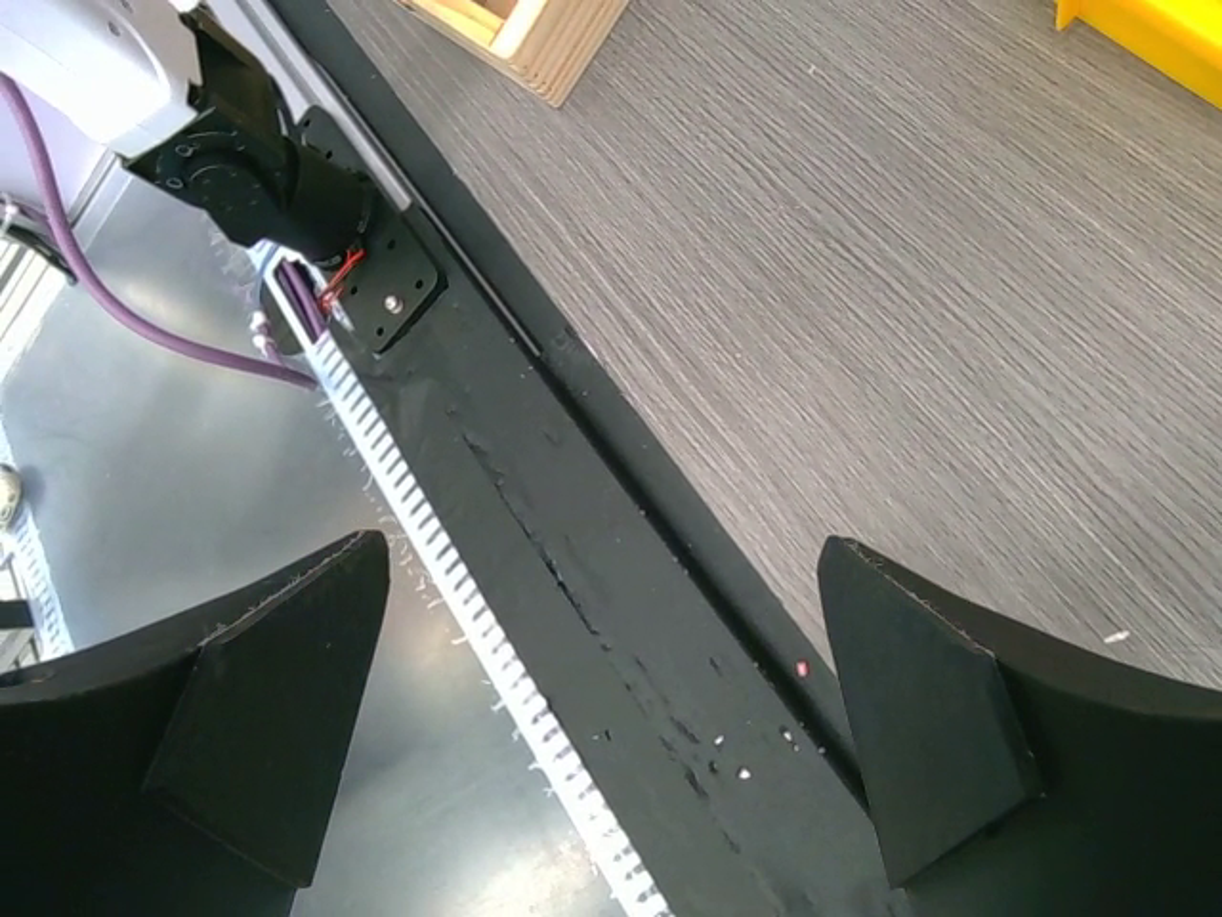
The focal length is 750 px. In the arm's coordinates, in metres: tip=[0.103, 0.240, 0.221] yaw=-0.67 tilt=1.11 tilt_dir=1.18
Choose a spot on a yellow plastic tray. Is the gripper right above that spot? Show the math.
Yellow plastic tray: at (1173, 37)
Where the gripper would land: (836, 569)
Error right in the picture ≈ 0.130 m
Error up in the picture ≈ 0.177 m
Picture right, in the arm's axes = (cos(yaw), sin(yaw)) = (cos(-0.67), sin(-0.67)) = (0.784, -0.621)
Picture up, in the arm's axes = (-sin(yaw), cos(yaw)) = (0.621, 0.784)
Move = error right × picture right + error up × picture up = 0.130 × (0.784, -0.621) + 0.177 × (0.621, 0.784) = (0.212, 0.058) m
Goal = tip + move = (0.103, 0.240) + (0.212, 0.058) = (0.315, 0.298) m
Length of the move = √(0.212² + 0.058²) = 0.220 m
Lined up (within 0.02 m)? 0.220 ≥ 0.02, so no
